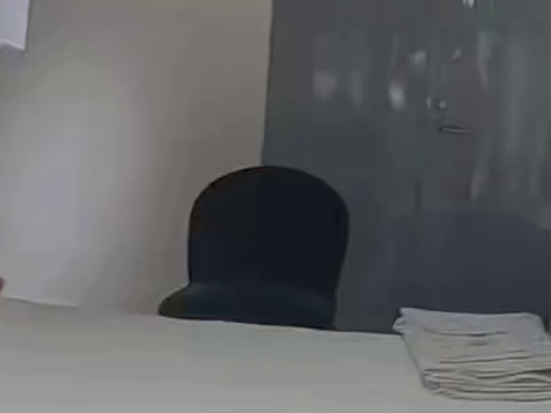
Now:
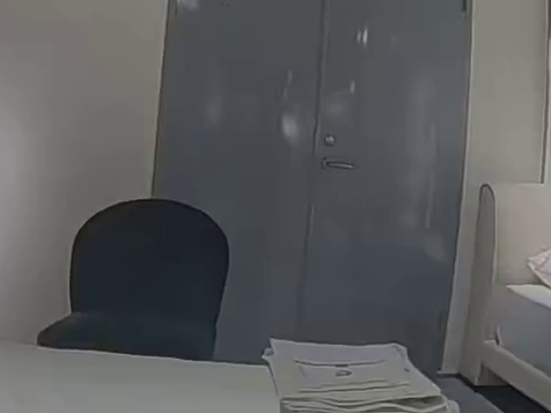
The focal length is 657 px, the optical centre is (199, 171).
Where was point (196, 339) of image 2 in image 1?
[317, 308]
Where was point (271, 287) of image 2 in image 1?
[383, 256]
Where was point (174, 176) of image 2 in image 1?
[285, 144]
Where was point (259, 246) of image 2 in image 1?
[371, 214]
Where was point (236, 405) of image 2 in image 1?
[375, 376]
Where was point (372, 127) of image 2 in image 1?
[483, 92]
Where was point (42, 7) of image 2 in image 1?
out of view
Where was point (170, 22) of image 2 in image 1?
out of view
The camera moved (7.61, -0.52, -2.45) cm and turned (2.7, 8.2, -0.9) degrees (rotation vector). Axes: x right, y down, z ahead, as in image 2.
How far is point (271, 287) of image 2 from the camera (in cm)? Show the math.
In image 1: (383, 256)
Lens distortion: too large to triangulate
Depth by eye ≈ 292.4 cm
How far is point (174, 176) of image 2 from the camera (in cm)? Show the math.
In image 1: (285, 144)
Lens distortion: small
Without the rotation = (285, 144) rotated by (-2.7, -8.2, 0.9) degrees = (191, 176)
Disparity in x = 191 - 174 = 17 px
Pixels from centre = 191 - 199 = -8 px
Depth = (focal length * move right - pixels from centre * move ahead) / disparity = (657 * 7.61 - (-8) * (-2.45)) / 17 = (4999.77 - 19.6) / 17 = 4980.17 / 17 = 293.0 cm
